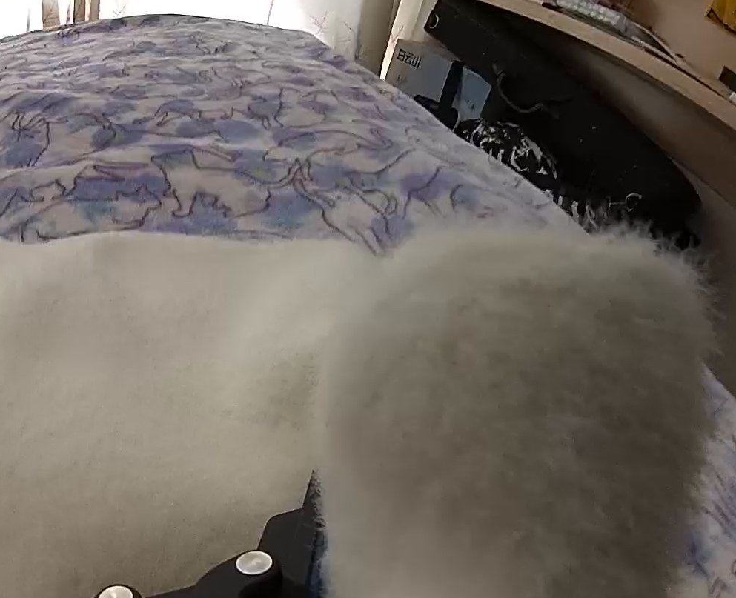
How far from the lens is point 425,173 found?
0.45m

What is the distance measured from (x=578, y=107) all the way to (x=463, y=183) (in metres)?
0.52

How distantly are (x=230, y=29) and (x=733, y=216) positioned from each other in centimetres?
112.9

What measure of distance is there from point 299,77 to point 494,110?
53.4 centimetres

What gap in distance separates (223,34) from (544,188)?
2.253 ft

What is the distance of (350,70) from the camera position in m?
0.72

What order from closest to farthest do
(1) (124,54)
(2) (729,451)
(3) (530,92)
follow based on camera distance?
(2) (729,451) < (1) (124,54) < (3) (530,92)

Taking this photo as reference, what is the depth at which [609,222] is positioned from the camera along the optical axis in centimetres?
77.1

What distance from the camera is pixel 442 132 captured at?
23.10 inches

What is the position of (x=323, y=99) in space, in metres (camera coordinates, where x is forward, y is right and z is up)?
(0.549, -0.057, 0.259)

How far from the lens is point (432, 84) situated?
110.3cm

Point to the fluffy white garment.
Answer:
(80, 396)

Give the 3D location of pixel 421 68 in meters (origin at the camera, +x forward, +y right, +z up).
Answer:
(1.127, 0.140, 0.633)

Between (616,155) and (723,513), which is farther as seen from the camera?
(616,155)

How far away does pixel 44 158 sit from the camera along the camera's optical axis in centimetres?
35.3

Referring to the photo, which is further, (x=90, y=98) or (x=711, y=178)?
(x=711, y=178)

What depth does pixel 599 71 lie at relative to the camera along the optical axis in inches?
34.75

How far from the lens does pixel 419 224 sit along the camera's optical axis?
1.321 ft
